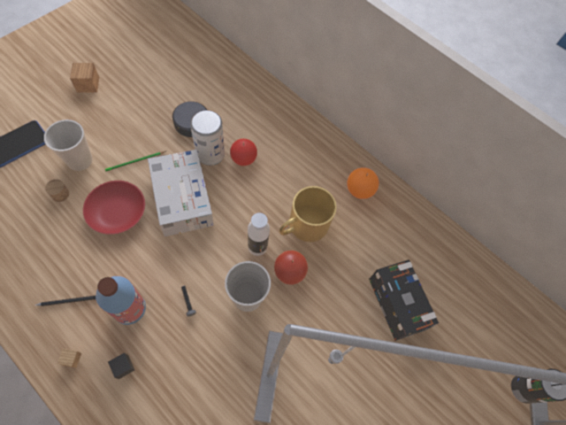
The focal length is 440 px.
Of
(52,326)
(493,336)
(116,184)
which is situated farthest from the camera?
(116,184)

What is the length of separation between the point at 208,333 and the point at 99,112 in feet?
1.951

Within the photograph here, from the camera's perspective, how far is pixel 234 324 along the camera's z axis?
0.869 meters

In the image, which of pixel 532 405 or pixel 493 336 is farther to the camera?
pixel 493 336

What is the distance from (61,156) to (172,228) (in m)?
0.278

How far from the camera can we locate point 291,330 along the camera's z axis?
1.414 feet

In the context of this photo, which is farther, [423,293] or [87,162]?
[87,162]

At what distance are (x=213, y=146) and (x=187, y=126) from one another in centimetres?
11.4

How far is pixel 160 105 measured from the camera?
1.083 metres

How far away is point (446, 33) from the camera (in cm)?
215.7

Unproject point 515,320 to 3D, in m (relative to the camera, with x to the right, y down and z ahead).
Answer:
(0.479, 0.222, 0.915)

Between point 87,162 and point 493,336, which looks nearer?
point 493,336

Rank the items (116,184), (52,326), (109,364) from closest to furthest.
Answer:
1. (109,364)
2. (52,326)
3. (116,184)

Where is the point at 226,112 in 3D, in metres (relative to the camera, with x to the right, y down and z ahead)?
(-0.138, -0.247, 1.089)

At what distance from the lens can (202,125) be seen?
919mm

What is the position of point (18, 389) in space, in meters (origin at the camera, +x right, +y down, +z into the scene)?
(-0.805, 0.536, 1.347)

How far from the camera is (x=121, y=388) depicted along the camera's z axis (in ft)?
2.639

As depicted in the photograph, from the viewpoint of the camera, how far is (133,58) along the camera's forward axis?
44.89 inches

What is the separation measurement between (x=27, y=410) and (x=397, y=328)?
1.152 m

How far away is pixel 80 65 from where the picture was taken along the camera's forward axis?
1.057 m

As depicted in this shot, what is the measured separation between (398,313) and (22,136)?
2.964ft

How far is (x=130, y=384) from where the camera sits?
808 mm

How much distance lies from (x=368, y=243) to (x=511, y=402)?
15.88 inches
